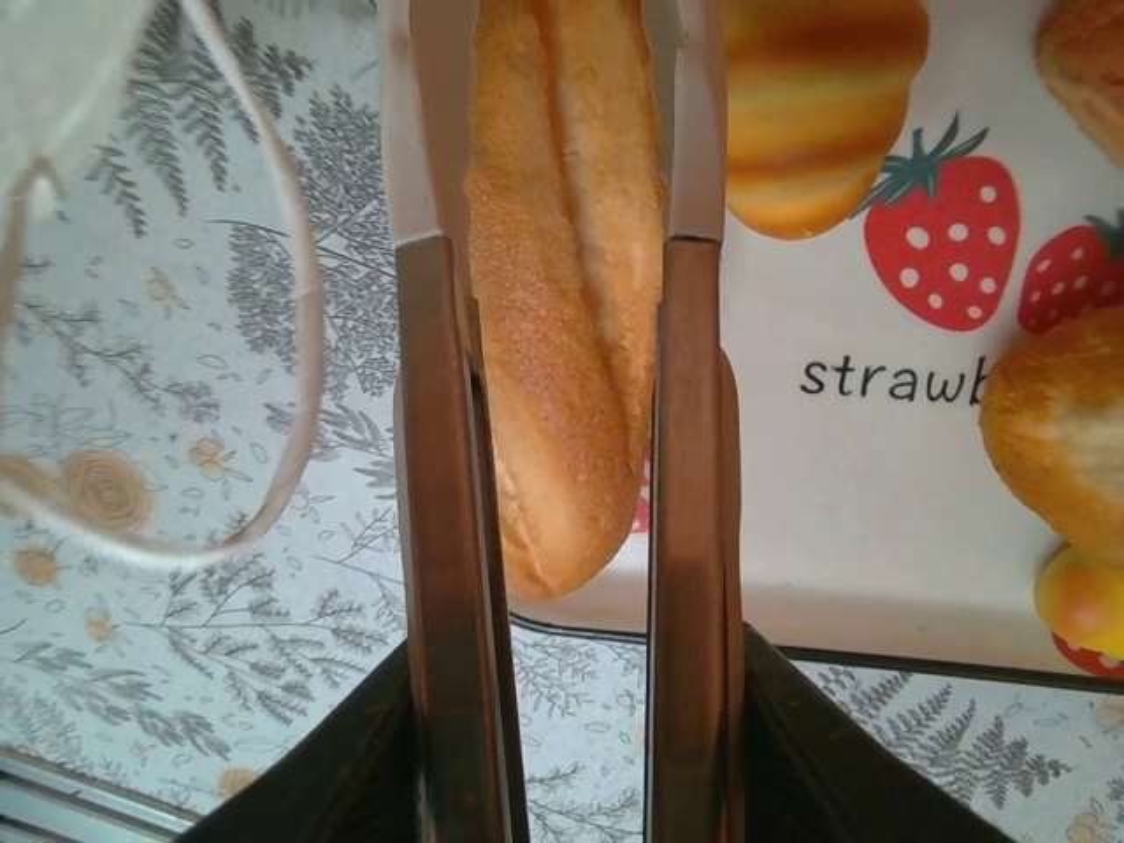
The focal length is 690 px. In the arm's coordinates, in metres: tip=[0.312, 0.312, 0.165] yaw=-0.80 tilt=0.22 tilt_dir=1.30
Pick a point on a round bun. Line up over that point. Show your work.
Round bun: pixel (1051, 408)
Going straight down, the gripper lands at: (615, 439)
Error right in the picture: about 0.122 m
Error up in the picture: about 0.007 m
Picture right, in the arm's axes = (cos(yaw), sin(yaw)) = (cos(-0.80), sin(-0.80)) = (0.697, -0.717)
Picture up, in the arm's axes = (-sin(yaw), cos(yaw)) = (0.717, 0.697)
Move = error right * picture right + error up * picture up = 0.122 * (0.697, -0.717) + 0.007 * (0.717, 0.697) = (0.090, -0.083) m
New position = tip + move = (0.312, 0.312) + (0.090, -0.083) = (0.402, 0.229) m
Distance to move = sqrt(0.090^2 + (-0.083)^2) = 0.122 m
Lined up already (within 0.02 m)? 0.122 >= 0.02, so no
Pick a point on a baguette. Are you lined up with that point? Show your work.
Baguette: pixel (564, 188)
Going straight down, the gripper lands at: (615, 439)
Error right in the picture: about -0.013 m
Error up in the picture: about 0.068 m
Picture right, in the arm's axes = (cos(yaw), sin(yaw)) = (cos(-0.80), sin(-0.80)) = (0.697, -0.717)
Picture up, in the arm's axes = (-sin(yaw), cos(yaw)) = (0.717, 0.697)
Move = error right * picture right + error up * picture up = -0.013 * (0.697, -0.717) + 0.068 * (0.717, 0.697) = (0.040, 0.057) m
New position = tip + move = (0.312, 0.312) + (0.040, 0.057) = (0.352, 0.369) m
Distance to move = sqrt(0.040^2 + 0.057^2) = 0.070 m
Lined up (within 0.02 m)? 0.070 >= 0.02, so no
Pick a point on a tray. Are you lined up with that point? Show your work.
Tray: pixel (887, 545)
Going straight down, the gripper lands at: (615, 439)
Error right in the picture: about 0.096 m
Error up in the picture: about -0.054 m
Picture right, in the arm's axes = (cos(yaw), sin(yaw)) = (cos(-0.80), sin(-0.80)) = (0.697, -0.717)
Picture up, in the arm's axes = (-sin(yaw), cos(yaw)) = (0.717, 0.697)
Move = error right * picture right + error up * picture up = 0.096 * (0.697, -0.717) + (-0.054) * (0.717, 0.697) = (0.028, -0.106) m
New position = tip + move = (0.312, 0.312) + (0.028, -0.106) = (0.340, 0.206) m
Distance to move = sqrt(0.028^2 + (-0.106)^2) = 0.110 m
Lined up (within 0.02 m)? 0.110 >= 0.02, so no
